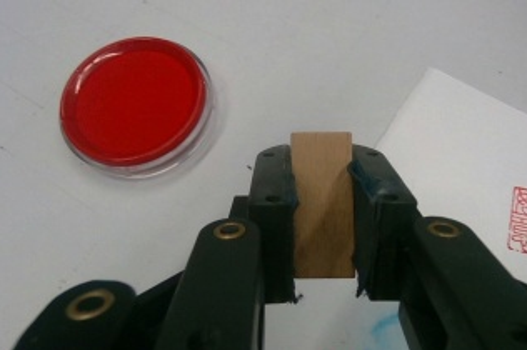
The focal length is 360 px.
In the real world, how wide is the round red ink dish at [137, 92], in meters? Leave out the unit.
0.077

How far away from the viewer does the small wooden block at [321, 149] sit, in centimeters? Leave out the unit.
10.1

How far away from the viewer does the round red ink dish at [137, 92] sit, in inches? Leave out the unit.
7.4

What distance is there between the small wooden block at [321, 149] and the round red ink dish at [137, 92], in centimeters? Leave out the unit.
13.3

